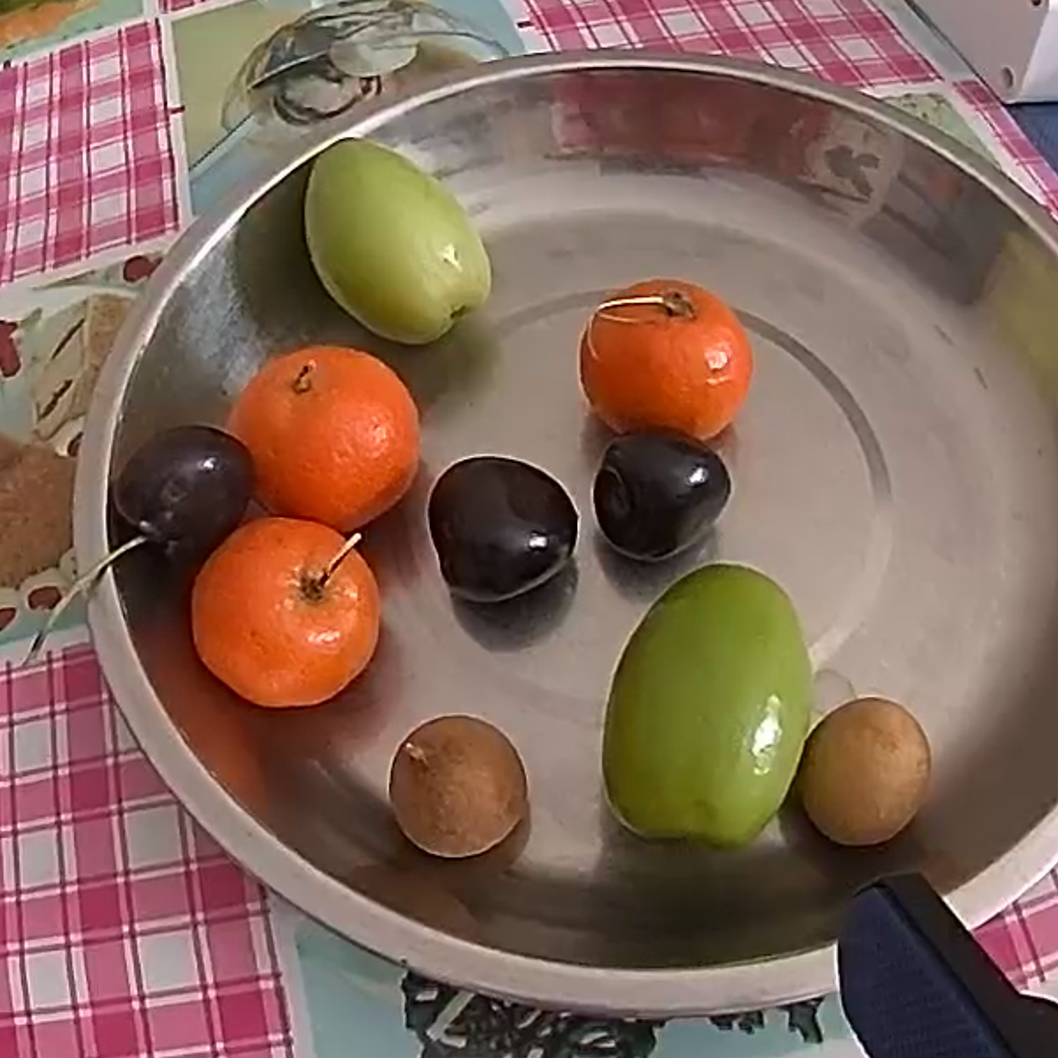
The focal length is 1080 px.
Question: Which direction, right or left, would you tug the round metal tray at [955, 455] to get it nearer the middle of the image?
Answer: left

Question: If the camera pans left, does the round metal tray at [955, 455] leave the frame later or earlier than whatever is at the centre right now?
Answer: earlier

